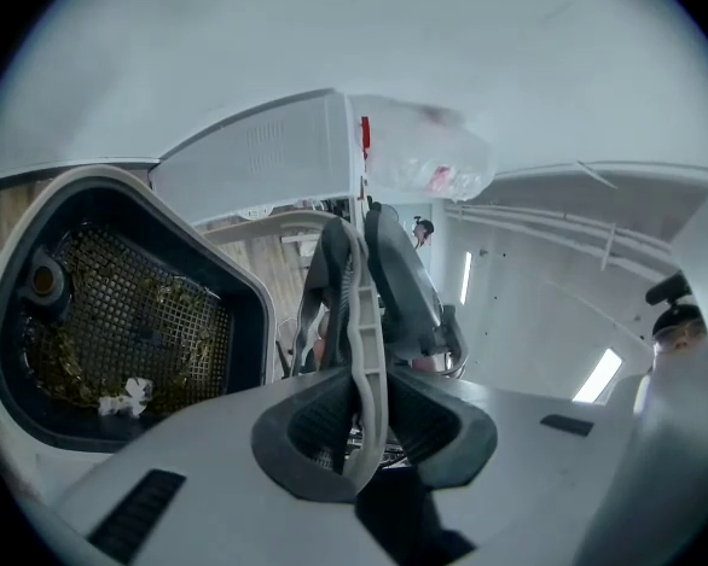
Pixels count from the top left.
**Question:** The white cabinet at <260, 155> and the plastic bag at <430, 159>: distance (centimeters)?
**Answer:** 49.7 centimeters

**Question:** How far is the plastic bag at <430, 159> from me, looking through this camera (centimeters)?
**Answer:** 46.7 centimeters

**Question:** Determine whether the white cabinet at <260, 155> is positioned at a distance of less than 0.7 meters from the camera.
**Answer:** Yes

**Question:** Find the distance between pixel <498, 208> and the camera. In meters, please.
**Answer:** 2.064 meters

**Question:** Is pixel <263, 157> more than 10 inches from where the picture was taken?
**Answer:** Yes

